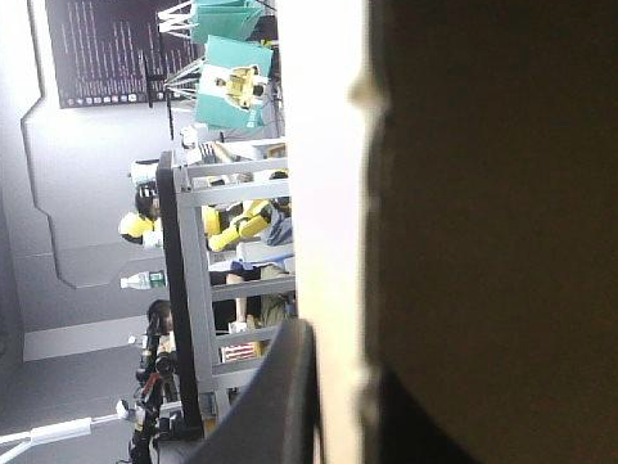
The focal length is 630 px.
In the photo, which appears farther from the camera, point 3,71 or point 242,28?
point 3,71

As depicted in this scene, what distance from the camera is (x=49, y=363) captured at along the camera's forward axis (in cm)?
573.7

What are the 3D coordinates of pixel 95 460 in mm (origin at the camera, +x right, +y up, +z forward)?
(-1386, -1485, 4283)

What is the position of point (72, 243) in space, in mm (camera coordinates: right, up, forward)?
(-2138, -101, 5830)

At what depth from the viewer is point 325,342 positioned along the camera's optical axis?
0.103m

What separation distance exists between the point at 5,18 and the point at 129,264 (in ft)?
7.695

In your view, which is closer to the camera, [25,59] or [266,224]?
[266,224]

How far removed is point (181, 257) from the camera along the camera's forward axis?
6.025ft

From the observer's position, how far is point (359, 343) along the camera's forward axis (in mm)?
94

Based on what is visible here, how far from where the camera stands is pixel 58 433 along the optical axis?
2.241m

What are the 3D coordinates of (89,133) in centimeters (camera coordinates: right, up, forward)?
(-193.8, 87.8, 562.8)

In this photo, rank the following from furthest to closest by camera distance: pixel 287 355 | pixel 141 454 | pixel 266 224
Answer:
pixel 266 224
pixel 141 454
pixel 287 355

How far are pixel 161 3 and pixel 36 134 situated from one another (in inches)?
61.99

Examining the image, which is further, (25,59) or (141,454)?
(25,59)

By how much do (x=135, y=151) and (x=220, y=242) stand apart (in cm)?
263.2

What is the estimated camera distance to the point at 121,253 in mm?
5904

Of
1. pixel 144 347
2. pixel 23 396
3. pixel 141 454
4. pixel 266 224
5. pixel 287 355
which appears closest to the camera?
pixel 287 355

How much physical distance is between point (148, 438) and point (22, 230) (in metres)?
4.335

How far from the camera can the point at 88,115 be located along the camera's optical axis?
5592 mm

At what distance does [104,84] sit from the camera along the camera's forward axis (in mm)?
5576

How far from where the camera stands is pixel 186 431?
6.316 ft

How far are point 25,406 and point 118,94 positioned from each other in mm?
2673

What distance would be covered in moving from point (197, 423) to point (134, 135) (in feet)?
13.741
